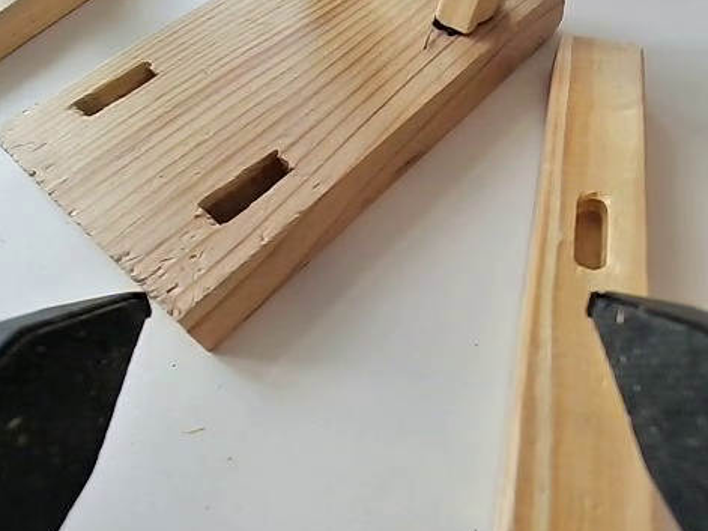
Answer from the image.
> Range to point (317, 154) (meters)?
0.172 m
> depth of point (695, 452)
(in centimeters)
6.0 cm
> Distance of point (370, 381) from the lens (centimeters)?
14.6 cm
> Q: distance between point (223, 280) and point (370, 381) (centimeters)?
5.7 cm
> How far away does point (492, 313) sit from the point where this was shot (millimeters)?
152 mm
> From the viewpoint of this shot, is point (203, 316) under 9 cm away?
No
